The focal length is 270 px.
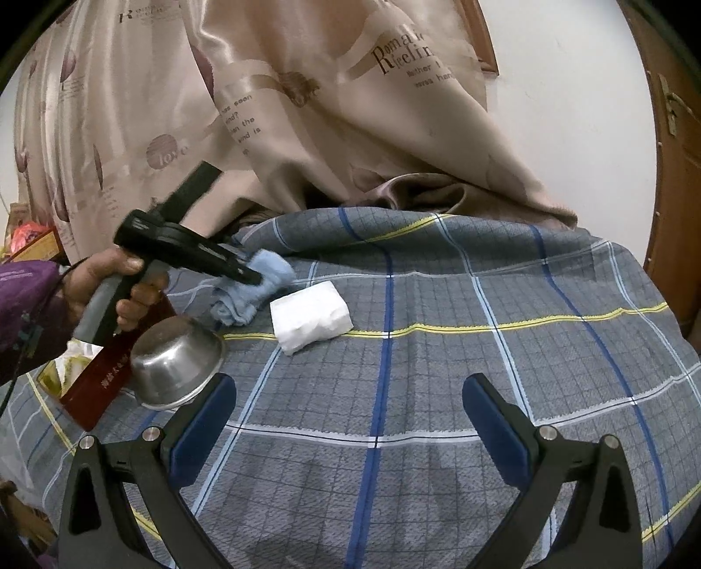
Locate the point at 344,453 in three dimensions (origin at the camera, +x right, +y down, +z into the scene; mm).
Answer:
(-4, 97, 149)

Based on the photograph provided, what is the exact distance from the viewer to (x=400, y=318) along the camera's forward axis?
0.864ft

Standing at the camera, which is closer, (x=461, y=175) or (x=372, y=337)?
(x=372, y=337)

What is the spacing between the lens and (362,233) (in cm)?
33.0

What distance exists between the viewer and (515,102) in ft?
1.013

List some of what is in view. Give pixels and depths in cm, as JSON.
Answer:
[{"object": "shiny steel bowl", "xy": [178, 363], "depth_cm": 21.1}, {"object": "grey plaid bedsheet", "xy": [438, 372], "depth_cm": 19.4}, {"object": "white folded tissue pack", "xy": [310, 316], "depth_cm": 23.2}]

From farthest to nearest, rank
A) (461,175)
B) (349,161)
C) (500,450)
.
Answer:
(349,161) > (461,175) > (500,450)

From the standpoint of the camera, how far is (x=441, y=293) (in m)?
0.288

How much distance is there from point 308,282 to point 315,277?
1.1 centimetres

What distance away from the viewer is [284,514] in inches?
4.47

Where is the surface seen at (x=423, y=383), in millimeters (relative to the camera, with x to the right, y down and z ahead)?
(54, 63, 187)

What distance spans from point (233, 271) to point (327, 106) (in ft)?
1.013

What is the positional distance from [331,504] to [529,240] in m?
0.315

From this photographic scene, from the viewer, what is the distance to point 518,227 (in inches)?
10.17

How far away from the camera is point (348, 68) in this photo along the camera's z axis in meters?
0.292

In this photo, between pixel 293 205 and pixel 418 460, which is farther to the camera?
pixel 293 205

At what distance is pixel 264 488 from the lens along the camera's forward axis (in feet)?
0.426

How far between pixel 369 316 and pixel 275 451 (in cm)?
16.2
